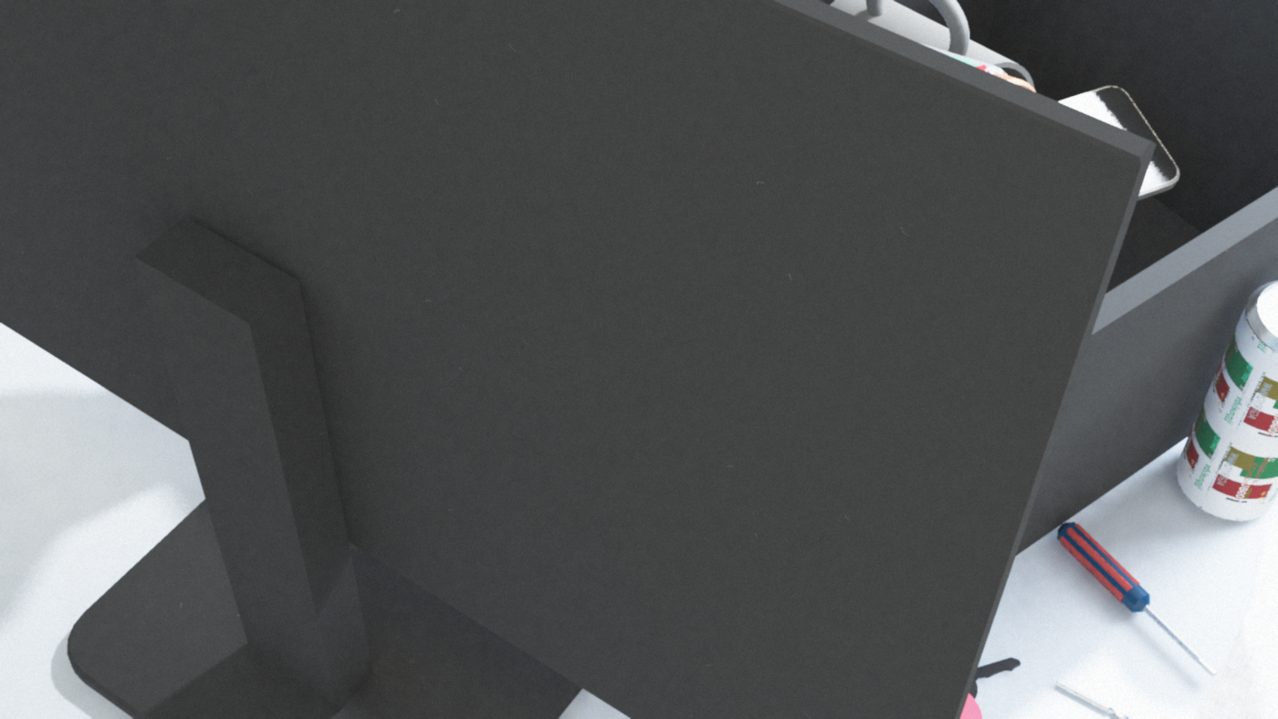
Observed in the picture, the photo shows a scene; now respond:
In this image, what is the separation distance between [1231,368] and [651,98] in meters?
0.49

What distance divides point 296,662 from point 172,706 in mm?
64

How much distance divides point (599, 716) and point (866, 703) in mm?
267

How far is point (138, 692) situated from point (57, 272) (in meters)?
0.21

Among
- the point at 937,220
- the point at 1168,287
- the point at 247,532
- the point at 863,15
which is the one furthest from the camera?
the point at 863,15

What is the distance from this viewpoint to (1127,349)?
76.6cm

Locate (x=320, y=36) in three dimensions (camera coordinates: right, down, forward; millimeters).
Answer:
(-93, -94, 488)

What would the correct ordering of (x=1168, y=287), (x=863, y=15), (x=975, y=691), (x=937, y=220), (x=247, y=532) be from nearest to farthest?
(x=937, y=220) → (x=247, y=532) → (x=1168, y=287) → (x=975, y=691) → (x=863, y=15)

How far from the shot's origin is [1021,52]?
1.07 m

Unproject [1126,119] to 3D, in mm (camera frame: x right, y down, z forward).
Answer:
(276, -136, 951)

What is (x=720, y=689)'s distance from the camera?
0.60 m

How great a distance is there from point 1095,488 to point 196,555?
458 millimetres

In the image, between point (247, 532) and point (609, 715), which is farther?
point (609, 715)

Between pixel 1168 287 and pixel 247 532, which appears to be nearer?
pixel 247 532

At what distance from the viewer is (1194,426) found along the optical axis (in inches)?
33.94

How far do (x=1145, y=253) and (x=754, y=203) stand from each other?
0.63 metres

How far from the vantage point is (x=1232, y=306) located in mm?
818

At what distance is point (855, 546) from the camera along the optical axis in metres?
0.49

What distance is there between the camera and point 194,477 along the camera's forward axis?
877 mm

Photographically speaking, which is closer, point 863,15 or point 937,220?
point 937,220

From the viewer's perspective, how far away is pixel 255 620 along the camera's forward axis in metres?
0.76

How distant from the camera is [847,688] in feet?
1.80

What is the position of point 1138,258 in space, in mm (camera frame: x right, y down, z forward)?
(296, -60, 993)
